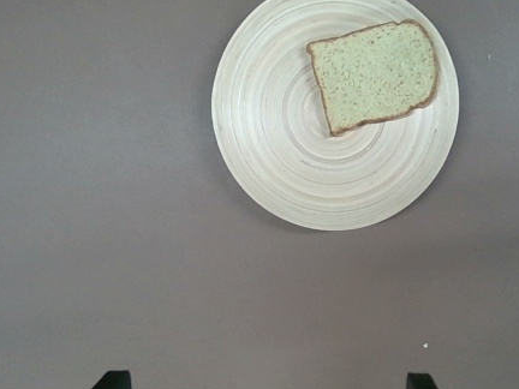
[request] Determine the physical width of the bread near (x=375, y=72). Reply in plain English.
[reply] Width-wise, the bread near (x=375, y=72) comes in at 5.6 inches.
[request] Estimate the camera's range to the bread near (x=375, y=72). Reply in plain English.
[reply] Relative to the camera, the bread near (x=375, y=72) sits at a depth of 22.2 inches.
